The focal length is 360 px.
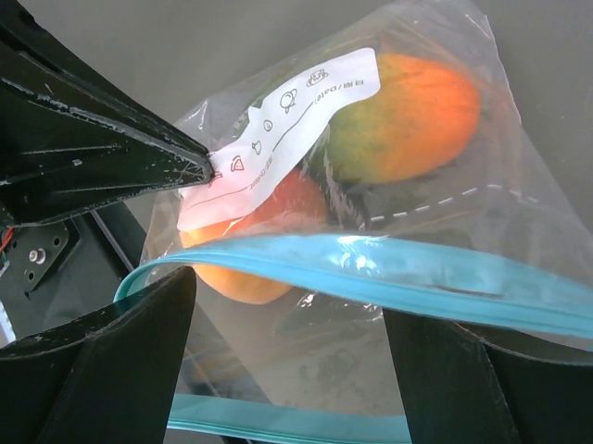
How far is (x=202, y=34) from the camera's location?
0.926ft

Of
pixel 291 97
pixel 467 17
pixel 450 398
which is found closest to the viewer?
pixel 450 398

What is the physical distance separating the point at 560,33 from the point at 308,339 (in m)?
0.21

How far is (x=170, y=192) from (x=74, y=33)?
22.0cm

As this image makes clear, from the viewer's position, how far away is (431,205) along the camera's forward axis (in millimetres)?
186

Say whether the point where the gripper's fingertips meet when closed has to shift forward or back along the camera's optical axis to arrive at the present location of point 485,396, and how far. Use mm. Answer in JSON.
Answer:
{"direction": "back", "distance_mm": 79}

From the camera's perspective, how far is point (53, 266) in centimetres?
30.1

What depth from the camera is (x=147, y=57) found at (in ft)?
1.00

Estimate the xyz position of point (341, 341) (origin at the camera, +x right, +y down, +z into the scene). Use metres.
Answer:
(0.025, 0.066, 0.205)

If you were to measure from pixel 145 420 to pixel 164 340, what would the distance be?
0.02m

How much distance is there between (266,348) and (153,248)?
0.12 m

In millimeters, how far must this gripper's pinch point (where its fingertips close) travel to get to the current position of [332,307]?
71

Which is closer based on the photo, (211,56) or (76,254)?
(211,56)

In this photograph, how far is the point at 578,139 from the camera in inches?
6.78

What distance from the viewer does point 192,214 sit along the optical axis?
0.529ft

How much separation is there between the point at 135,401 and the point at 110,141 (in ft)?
0.32

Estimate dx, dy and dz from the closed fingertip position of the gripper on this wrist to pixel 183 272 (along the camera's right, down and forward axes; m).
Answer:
(-0.038, -0.003, -0.015)

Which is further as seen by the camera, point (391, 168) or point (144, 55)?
point (144, 55)

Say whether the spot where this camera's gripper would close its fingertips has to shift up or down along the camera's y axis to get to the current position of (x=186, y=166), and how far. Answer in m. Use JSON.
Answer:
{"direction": "up", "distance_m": 0.045}

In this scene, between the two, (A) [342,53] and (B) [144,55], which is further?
(B) [144,55]

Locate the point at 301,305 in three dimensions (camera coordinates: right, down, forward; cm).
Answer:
(0.3, 4.8, 21.7)

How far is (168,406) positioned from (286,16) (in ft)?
0.82

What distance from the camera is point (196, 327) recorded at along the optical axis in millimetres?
246

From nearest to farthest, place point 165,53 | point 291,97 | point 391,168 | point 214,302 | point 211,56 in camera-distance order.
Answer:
point 291,97
point 391,168
point 214,302
point 211,56
point 165,53

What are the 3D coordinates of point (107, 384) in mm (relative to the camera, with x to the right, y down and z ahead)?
(-41, 35, 78)

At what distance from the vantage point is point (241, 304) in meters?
0.23

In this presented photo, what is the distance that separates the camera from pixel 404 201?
0.608 ft
